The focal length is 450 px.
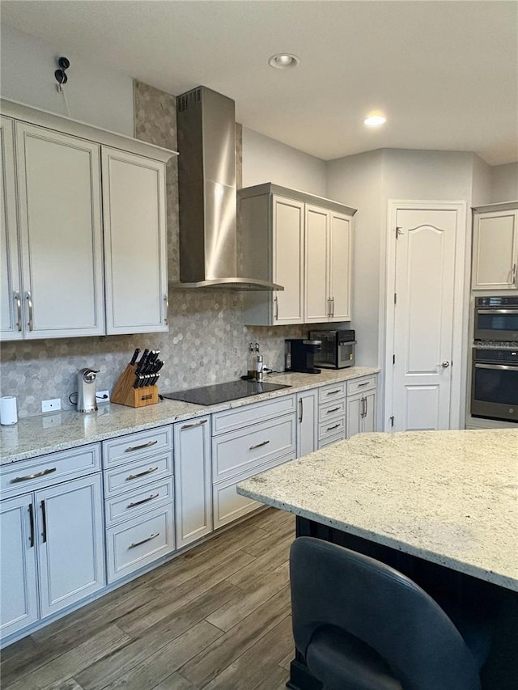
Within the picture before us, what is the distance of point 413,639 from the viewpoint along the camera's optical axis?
3.08ft

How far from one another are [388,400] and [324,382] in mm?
1013

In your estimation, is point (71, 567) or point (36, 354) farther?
point (36, 354)

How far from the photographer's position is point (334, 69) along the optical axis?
9.08 feet

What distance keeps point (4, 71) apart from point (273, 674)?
3105 millimetres

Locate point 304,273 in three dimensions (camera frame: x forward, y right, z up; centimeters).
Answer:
(390, 39, 62)

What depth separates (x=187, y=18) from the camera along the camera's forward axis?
2.24 m

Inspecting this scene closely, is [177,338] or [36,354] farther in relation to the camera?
[177,338]

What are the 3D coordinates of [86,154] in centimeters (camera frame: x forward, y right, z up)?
(238, -91, 100)

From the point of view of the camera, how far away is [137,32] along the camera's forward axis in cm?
236

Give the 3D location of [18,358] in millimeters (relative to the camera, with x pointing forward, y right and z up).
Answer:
(2418, -1287, -74)

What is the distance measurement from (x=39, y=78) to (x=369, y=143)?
275cm

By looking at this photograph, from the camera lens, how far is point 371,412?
430 centimetres

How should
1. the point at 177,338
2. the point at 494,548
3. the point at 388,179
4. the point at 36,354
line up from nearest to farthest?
the point at 494,548 < the point at 36,354 < the point at 177,338 < the point at 388,179

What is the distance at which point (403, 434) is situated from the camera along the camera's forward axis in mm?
2135

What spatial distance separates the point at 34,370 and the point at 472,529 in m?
2.24

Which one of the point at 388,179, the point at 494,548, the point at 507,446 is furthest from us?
the point at 388,179

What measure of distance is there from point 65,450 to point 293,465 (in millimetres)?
1064

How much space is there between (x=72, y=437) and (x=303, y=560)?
142cm

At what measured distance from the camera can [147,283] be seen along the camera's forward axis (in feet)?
8.93

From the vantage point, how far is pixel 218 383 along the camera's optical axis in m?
3.58

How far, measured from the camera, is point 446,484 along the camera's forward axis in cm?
152

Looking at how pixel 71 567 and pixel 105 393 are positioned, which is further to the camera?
pixel 105 393
